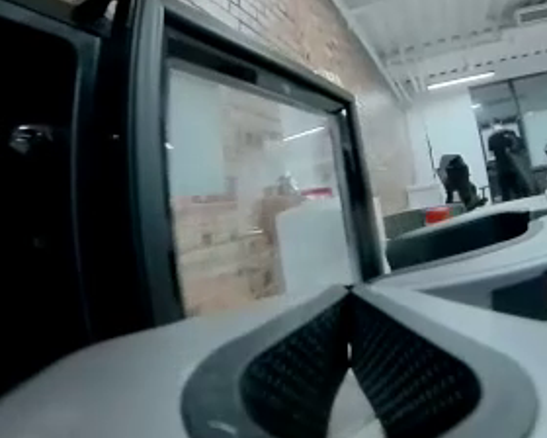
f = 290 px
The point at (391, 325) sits 8.6 centimetres from the camera.
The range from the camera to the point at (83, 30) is 19.6 centimetres.
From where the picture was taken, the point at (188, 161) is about 24.5 centimetres away.
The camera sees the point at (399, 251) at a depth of 19.1 centimetres.
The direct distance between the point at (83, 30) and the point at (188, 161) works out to 13.9 centimetres.
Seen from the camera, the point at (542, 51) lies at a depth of 251.3 centimetres.
